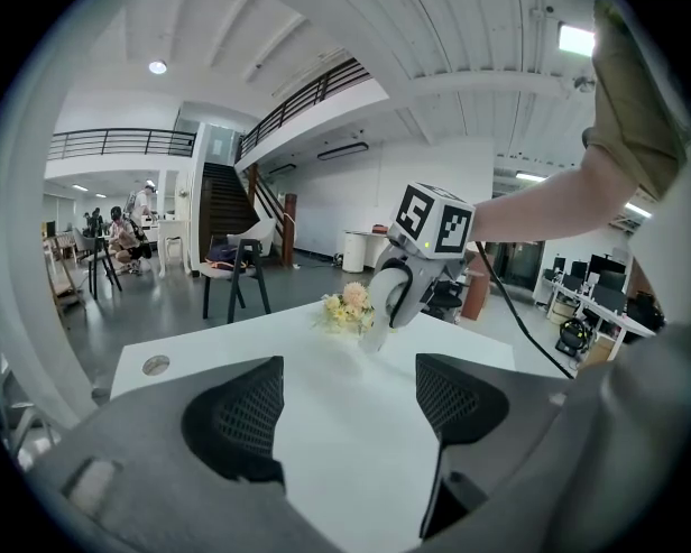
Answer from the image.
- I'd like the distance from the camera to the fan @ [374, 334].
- 0.26 m
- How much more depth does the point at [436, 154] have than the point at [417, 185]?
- 2.07 m
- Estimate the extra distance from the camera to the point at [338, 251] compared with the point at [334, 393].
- 3.62 m
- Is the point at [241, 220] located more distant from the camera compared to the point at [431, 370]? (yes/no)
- yes
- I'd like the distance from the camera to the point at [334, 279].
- 2.56 m
